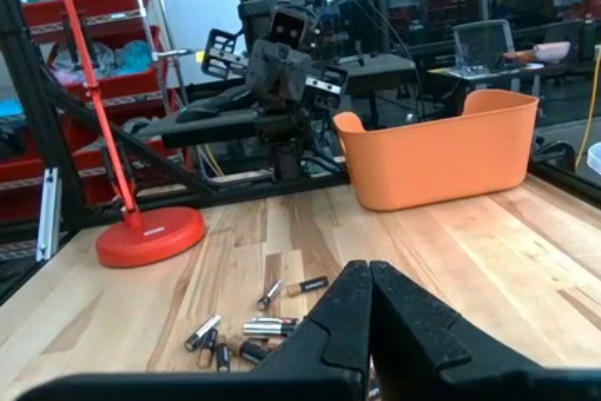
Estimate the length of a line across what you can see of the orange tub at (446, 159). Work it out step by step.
Real span ≈ 24.6 cm
Edge pixels: (349, 164), (533, 134)
Apparent span = √((533 − 349)² + (164 − 134)²) = 186 px
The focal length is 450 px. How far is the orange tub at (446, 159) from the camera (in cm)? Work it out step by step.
Distance = focal length × real span ÷ apparent span = 450 × 24.6 ÷ 186 = 59.5 cm
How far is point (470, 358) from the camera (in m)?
0.06
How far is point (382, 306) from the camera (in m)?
0.08
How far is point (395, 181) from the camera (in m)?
0.59
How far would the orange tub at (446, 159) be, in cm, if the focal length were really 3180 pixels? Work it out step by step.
Distance = focal length × real span ÷ apparent span = 3180 × 24.6 ÷ 186 = 420.6 cm
